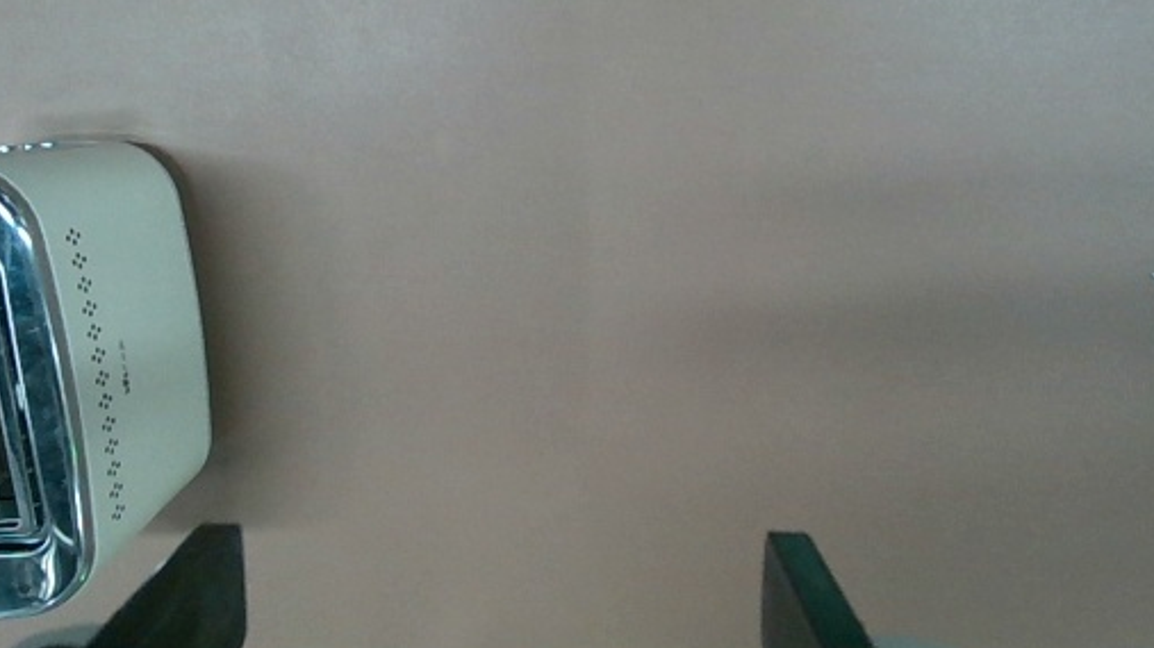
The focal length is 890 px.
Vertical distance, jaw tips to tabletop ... 17.6 inches
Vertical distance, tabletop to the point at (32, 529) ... 6.5 inches
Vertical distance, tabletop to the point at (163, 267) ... 2.3 inches
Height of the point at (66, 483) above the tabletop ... 6.7 inches
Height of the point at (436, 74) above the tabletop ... 0.0 inches
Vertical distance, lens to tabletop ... 23.5 inches
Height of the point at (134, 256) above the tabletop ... 3.5 inches
